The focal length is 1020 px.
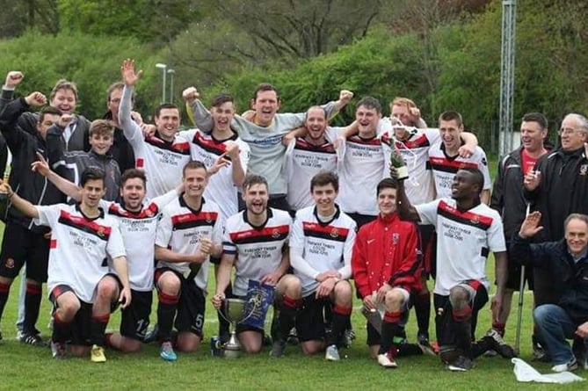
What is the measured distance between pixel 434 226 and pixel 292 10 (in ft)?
137

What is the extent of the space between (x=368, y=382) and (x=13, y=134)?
3438 millimetres

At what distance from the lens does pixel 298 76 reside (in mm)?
45406

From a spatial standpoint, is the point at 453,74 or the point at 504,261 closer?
the point at 504,261

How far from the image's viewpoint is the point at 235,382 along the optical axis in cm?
690

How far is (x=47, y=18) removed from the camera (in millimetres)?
71438

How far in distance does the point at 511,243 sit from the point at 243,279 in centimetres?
214

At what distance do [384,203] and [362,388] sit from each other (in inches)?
65.6

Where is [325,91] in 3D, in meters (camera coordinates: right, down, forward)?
(1.40, -4.60, 45.16)

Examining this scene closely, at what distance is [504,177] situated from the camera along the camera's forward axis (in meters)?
8.27

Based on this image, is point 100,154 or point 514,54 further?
point 514,54

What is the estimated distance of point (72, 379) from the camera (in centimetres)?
691

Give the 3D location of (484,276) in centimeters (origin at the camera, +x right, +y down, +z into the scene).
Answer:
(146, 62, 779)

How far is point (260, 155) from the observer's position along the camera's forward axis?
8.82 meters

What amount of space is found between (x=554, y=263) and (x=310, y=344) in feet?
6.52

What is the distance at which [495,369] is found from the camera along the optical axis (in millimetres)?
7492

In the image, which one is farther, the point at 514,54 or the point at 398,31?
the point at 398,31

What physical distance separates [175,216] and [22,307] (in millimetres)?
1527

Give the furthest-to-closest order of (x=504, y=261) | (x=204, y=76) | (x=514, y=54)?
(x=204, y=76)
(x=514, y=54)
(x=504, y=261)

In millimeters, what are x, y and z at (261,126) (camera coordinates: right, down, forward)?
(-281, -601, 8812)

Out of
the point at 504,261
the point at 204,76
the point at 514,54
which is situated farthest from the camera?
the point at 204,76

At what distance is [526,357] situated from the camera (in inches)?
314

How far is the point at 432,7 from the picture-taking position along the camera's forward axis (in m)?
42.2
